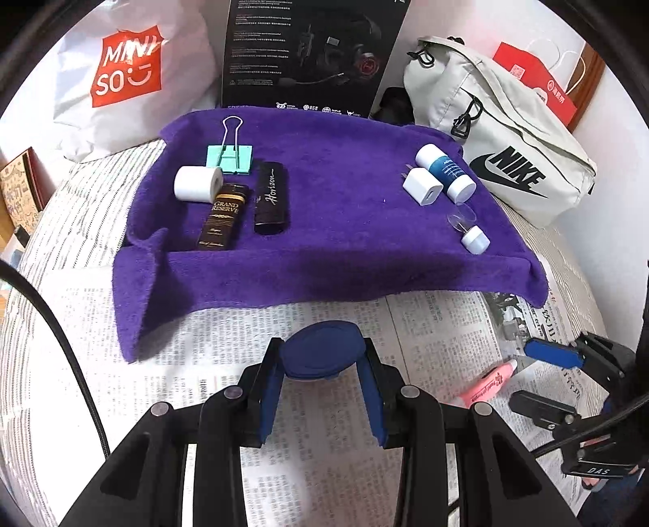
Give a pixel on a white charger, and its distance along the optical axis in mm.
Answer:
(422,187), 210 mm

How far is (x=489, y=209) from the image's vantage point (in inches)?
8.71

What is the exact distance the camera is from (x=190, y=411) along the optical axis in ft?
0.23

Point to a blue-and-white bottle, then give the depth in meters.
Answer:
(446, 172), 0.231 meters

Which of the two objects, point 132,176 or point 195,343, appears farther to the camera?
point 132,176

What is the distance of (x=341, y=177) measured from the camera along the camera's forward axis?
0.728 ft

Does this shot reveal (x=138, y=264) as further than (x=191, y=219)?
No

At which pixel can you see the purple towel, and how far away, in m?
(344, 264), 0.130 m

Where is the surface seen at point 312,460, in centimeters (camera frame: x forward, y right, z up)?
(10.6, -0.4, -9.3)

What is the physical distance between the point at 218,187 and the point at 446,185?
23.1cm

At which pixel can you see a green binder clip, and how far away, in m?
[229, 158], 0.190 m

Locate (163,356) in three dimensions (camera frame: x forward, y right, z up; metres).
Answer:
(0.118, -0.090, -0.042)

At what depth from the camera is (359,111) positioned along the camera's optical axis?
0.959 feet

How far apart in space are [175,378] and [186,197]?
127mm

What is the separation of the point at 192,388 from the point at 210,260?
2.75 inches

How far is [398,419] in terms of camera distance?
0.227 ft

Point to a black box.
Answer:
[308,53]

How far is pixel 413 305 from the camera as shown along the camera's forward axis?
0.17m

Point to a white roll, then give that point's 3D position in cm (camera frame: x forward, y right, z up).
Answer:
(198,183), at (15.3, -8.8, 7.1)

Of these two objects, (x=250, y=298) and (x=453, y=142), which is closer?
(x=250, y=298)

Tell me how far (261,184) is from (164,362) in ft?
0.48

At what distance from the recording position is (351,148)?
0.25 m

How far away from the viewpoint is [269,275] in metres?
0.12
